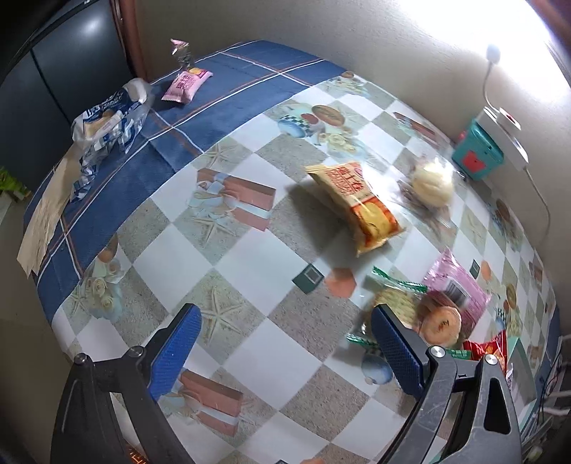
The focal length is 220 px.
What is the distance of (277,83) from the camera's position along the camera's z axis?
30.1 centimetres

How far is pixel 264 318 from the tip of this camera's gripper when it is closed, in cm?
6.4

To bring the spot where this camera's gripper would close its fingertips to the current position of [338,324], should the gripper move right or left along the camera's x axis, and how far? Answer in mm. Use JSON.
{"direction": "right", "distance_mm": 50}

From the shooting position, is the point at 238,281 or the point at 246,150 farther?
the point at 246,150

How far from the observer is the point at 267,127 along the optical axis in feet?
0.851

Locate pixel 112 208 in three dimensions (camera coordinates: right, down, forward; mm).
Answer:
(-209, -45, 204)

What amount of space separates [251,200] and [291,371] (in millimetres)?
170

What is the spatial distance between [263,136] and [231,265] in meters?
0.166

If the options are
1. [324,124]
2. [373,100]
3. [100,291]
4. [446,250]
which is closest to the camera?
[100,291]

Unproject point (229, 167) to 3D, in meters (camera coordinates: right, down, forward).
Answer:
(-0.063, -0.089, 0.233)

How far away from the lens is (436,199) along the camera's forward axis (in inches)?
8.61

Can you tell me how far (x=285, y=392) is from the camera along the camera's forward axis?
16.3 cm

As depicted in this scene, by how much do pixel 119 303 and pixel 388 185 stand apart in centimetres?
33.5

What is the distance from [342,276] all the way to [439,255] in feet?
0.452

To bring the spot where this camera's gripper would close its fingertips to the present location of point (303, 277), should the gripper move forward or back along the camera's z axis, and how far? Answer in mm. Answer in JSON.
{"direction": "forward", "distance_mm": 69}

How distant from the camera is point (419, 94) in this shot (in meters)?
0.292

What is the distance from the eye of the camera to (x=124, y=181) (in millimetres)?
217

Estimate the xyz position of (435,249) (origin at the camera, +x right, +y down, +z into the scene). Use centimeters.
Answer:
(18.5, 0.5, 22.3)

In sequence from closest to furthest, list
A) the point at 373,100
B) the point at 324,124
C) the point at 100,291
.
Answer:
the point at 100,291, the point at 324,124, the point at 373,100

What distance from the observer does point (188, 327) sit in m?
0.094

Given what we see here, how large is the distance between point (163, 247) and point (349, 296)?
188 millimetres

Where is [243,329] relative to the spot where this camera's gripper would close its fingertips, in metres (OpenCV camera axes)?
(-0.036, 0.039, 0.049)

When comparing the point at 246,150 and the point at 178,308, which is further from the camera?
the point at 246,150

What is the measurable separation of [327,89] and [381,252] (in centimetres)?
29.3

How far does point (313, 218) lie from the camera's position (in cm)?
22.1

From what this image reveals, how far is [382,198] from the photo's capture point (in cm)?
23.8
